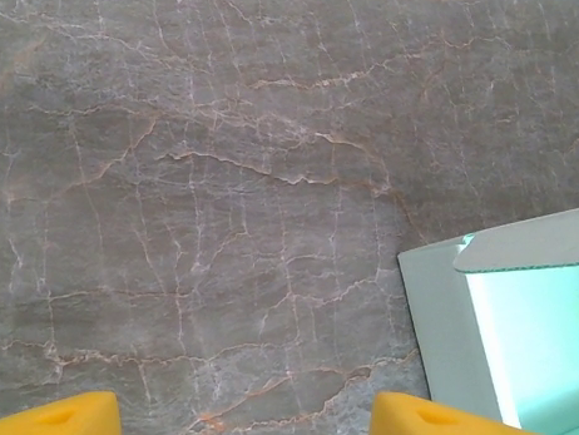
depth reading for the spot at pixel (246,148) (inches): 7.9
farther from lens, the box at pixel (545,321) or the spot at pixel (208,141): box at pixel (545,321)
measured depth of the spot at pixel (557,370) (inches): 9.8
farther from viewpoint the spot at pixel (503,335) vs the spot at pixel (28,35): spot at pixel (503,335)
the spot at pixel (395,75) z-depth (inches): 9.5
the spot at pixel (394,154) z-depth (inches): 9.1
real distance the box at pixel (545,321) to the spot at pixel (503,335) (inches): 1.1
